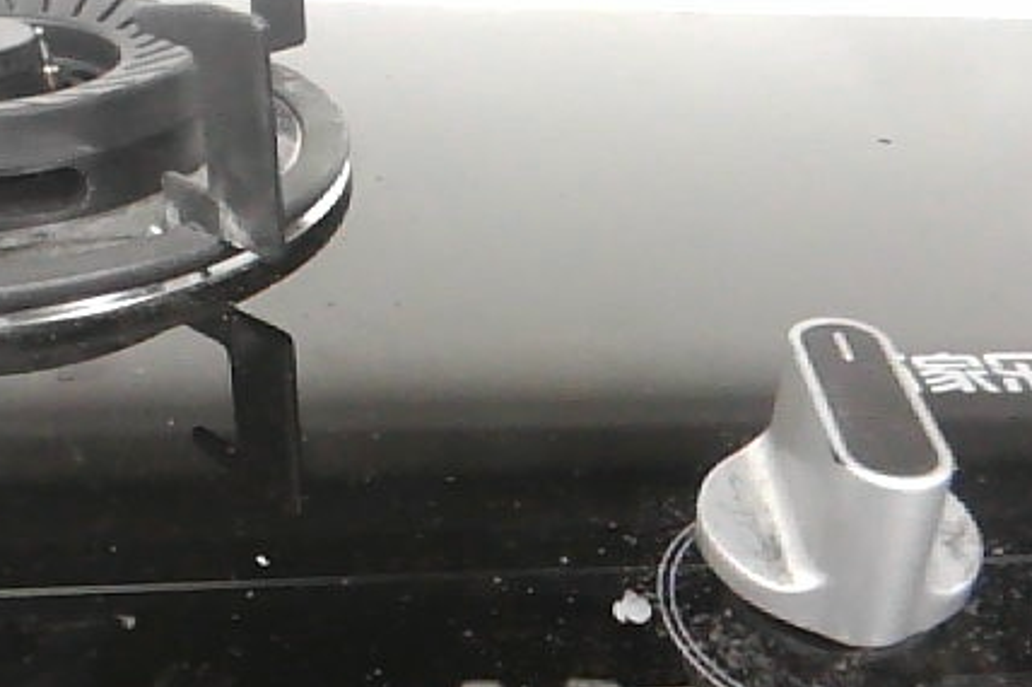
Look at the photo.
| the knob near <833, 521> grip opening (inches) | 1.5 |
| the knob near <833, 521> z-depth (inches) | 6.5 |
